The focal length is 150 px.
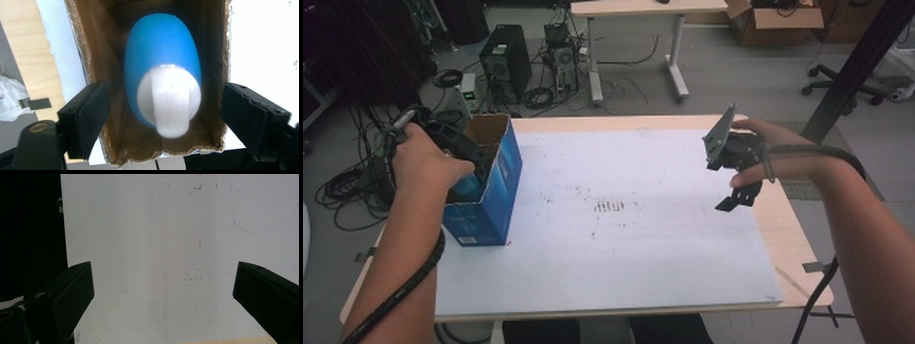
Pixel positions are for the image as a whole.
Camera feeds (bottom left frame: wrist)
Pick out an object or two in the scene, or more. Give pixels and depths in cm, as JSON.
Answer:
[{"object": "white sheet", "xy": [158, 245], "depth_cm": 27.4}]

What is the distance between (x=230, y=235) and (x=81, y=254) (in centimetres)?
27.0

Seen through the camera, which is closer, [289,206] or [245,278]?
[245,278]

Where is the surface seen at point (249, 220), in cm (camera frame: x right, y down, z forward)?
(18.3, -6.9, 27.6)

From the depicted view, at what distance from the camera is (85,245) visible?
0.271 metres

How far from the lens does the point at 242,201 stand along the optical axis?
27.4cm

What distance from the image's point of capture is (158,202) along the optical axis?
0.271 metres

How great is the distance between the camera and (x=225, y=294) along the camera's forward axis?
280 mm

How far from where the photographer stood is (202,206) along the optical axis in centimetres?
27.3

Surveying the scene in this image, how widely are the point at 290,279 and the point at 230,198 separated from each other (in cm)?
18.5

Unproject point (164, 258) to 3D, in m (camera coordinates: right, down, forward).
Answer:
(0.028, 0.000, 0.275)

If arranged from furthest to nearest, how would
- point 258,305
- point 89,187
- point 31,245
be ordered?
1. point 31,245
2. point 89,187
3. point 258,305

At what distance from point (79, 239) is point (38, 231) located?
193 mm

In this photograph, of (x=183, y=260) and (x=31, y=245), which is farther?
(x=31, y=245)

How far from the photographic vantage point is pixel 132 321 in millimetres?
278

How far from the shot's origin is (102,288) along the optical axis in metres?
0.275

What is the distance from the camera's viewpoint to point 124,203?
270mm

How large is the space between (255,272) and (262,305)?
0.053 ft
